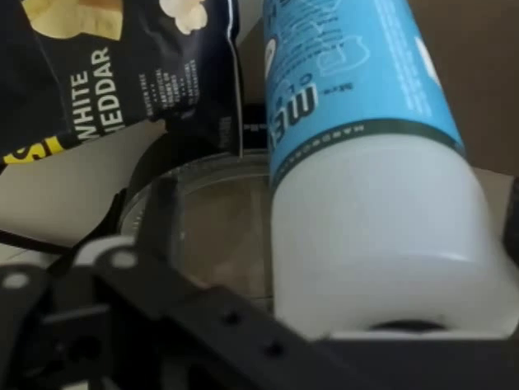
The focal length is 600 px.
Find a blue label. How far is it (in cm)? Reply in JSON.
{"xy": [353, 82], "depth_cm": 19.0}
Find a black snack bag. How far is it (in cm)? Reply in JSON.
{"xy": [43, 35], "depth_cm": 24.5}
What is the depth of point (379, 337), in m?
0.097
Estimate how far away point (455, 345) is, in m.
0.094
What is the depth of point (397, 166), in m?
0.164
